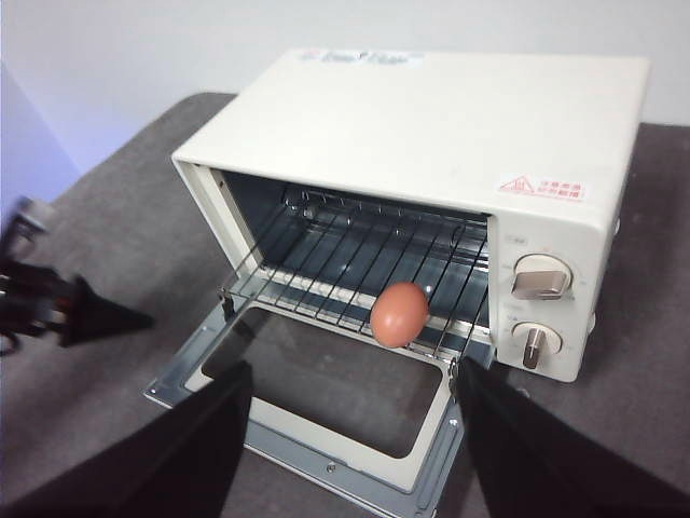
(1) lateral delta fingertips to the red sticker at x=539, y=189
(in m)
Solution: 0.118 metres right
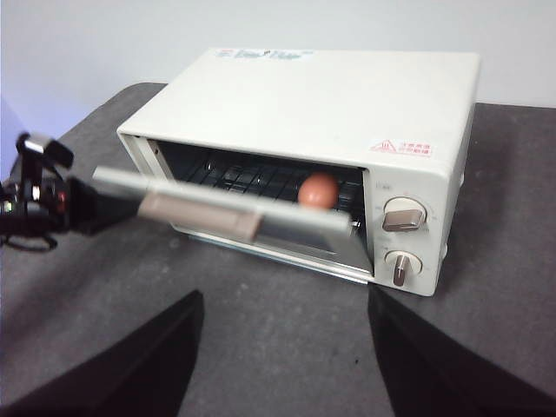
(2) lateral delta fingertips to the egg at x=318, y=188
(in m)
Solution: 0.039 metres right
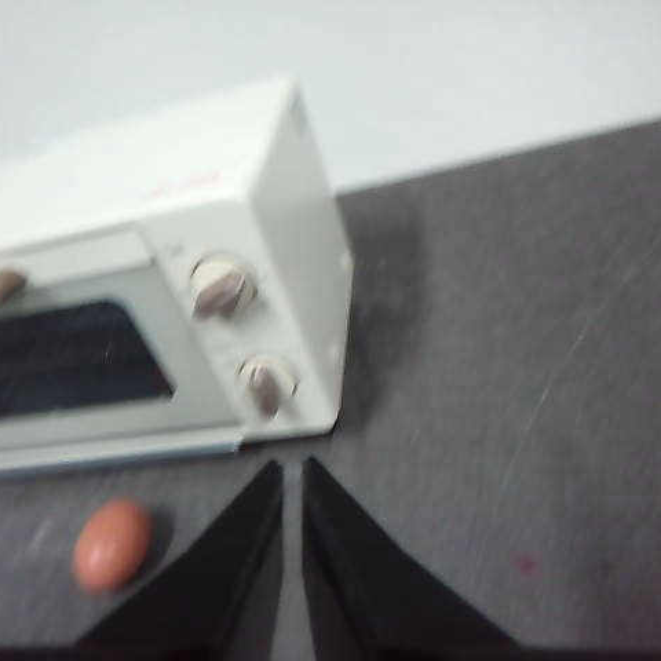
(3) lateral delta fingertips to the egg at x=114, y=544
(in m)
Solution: 0.106 metres left
